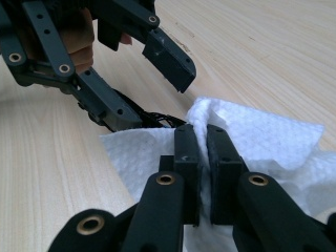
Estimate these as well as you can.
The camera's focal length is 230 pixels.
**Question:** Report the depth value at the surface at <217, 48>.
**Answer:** 29.0 centimeters

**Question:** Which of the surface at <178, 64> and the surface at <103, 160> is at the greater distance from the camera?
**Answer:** the surface at <103, 160>

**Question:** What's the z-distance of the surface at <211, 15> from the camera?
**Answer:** 35.4 centimeters

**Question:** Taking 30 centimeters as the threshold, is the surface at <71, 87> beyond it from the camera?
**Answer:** no

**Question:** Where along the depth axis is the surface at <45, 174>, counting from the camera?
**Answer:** 20.5 centimeters

